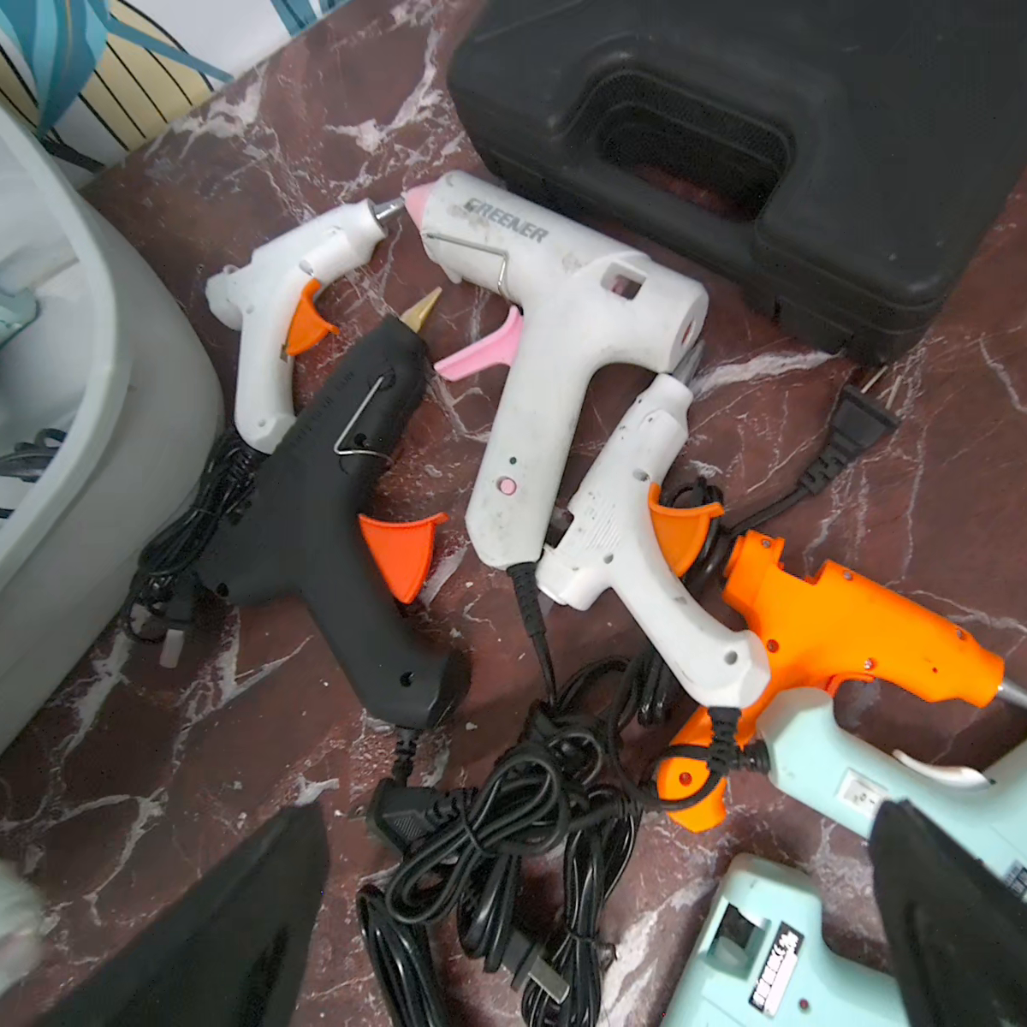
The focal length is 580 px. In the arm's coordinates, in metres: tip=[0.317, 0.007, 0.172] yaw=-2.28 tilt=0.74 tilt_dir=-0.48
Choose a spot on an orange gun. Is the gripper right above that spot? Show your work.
Orange gun: pixel (839, 629)
Where the gripper would land: (668, 739)
Gap right in the image ≈ 0.066 m
Gap up in the image ≈ 0.038 m
Image right, in the arm's axes = (cos(yaw), sin(yaw)) = (cos(-2.28), sin(-2.28)) = (-0.651, -0.759)
Image up, in the arm's axes = (-sin(yaw), cos(yaw)) = (0.759, -0.651)
Move = gap right · image right + gap up · image up = 0.066 · (-0.651, -0.759) + 0.038 · (0.759, -0.651) = (-0.014, -0.075) m
Target = tip + move = (0.317, 0.007) + (-0.014, -0.075) = (0.303, -0.068) m
Distance to move = √((-0.014)² + (-0.075)²) = 0.076 m
Lined up (within 0.02 m)? 0.076 ≥ 0.02, so no
